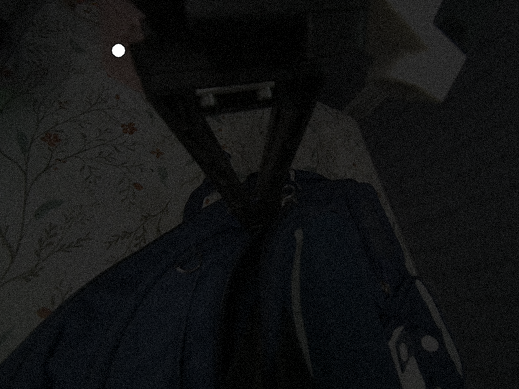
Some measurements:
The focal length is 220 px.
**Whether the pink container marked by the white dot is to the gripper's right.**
No

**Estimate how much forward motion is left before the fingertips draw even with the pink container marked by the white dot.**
The pink container marked by the white dot: 10.5 inches.

